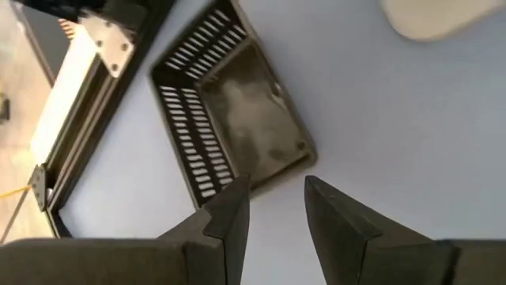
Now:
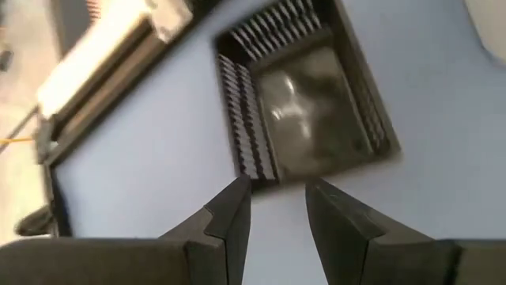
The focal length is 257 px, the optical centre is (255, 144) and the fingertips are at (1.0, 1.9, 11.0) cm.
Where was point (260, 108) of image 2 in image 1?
[211, 123]
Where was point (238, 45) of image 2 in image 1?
[175, 71]
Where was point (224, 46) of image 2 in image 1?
[162, 76]
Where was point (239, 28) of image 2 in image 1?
[170, 57]
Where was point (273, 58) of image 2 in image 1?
[213, 72]
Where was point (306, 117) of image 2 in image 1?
[251, 124]
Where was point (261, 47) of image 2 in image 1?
[198, 66]
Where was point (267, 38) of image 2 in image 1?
[200, 57]
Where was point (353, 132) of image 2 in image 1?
[293, 134]
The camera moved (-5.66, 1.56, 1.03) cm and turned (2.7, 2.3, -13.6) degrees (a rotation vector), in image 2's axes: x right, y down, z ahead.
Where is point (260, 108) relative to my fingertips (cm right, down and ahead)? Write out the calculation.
Match in image 1: (211, 123)
Lens distortion: small
Without the rotation = (211, 123) rotated by (-2.7, -2.3, 13.6) degrees = (205, 124)
Disparity in x = 205 - 260 = -55 px
Pixels from centre = 205 - 255 = -50 px
Depth = (focal length * move right - pixels from centre * move ahead) / disparity = (257 * (-5.66) - (-50) * 1.03) / (-55) = (-1454.62 - (-51.5)) / (-55) = -1403.12 / (-55) = 25.5 cm
Right of the camera = (x - centre x) * depth / focal length = (260 - 255) * 25.5 / 257 = 0.5 cm
Down from the camera = (y - centre y) * depth / focal length = (108 - 144) * 25.5 / 257 = -3.6 cm
From the fingertips = (right, down, depth) - fingertips = (0.5, -3.6, 25.5) - (1.0, 1.9, 11.0) = (-0.5, -5.5, 14.5) cm
Between the fingers? no
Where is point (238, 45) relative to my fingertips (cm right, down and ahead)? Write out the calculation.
Match in image 1: (175, 71)
Lens distortion: small
Without the rotation = (175, 71) rotated by (-2.7, -2.3, 13.6) degrees = (183, 65)
Disparity in x = 183 - 238 = -55 px
Pixels from centre = 183 - 255 = -72 px
Depth = (focal length * move right - pixels from centre * move ahead) / disparity = (257 * (-5.66) - (-72) * 1.03) / (-55) = (-1454.62 - (-74.16)) / (-55) = -1380.46 / (-55) = 25.1 cm
Right of the camera = (x - centre x) * depth / focal length = (238 - 255) * 25.1 / 257 = -1.7 cm
Down from the camera = (y - centre y) * depth / focal length = (45 - 144) * 25.1 / 257 = -9.7 cm
From the fingertips = (right, down, depth) - fingertips = (-1.7, -9.7, 25.1) - (1.0, 1.9, 11.0) = (-2.7, -11.6, 14.1) cm
Between the fingers? no
